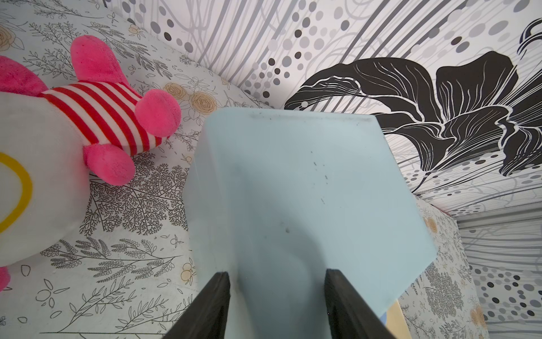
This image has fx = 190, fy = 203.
Which way is the plush toy @ (111, 117) from the gripper, left or right?
Answer:
Left.
camera to the chest @ (293, 190) distance pls
Answer:
About 10.8 cm.
right of the claw: the chest @ (293, 190)?
Answer:
Yep.
How far should the end effector advance along its axis to be level with the plush toy @ (111, 117)?
Answer:
About 10.8 cm.
In the image seen by the wrist camera, must the arm shift upward or downward to aim at the chest @ (293, 190)?
Answer:
Up.
